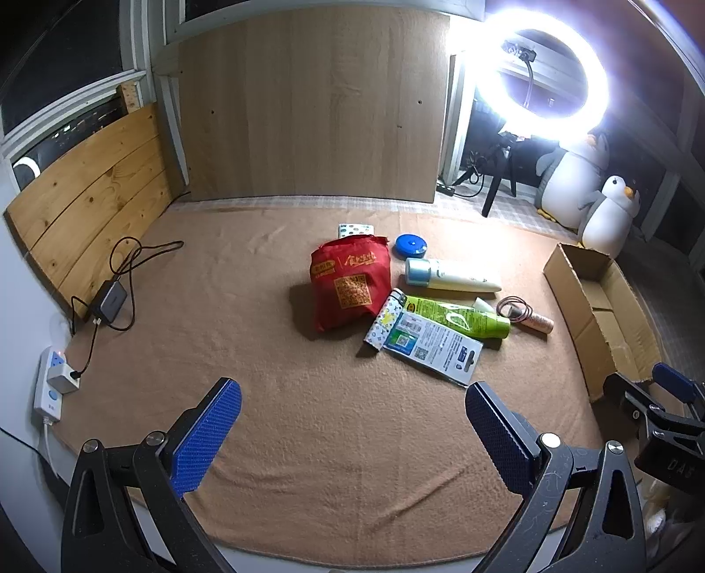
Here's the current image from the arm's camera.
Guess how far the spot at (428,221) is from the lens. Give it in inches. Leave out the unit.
18.6
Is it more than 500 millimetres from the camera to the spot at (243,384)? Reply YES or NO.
NO.
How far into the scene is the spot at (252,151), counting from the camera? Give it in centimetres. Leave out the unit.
47.3
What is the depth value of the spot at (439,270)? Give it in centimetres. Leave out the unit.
34.8
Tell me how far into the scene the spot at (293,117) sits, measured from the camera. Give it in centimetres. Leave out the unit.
42.8
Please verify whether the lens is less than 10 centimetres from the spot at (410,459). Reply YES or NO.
NO.
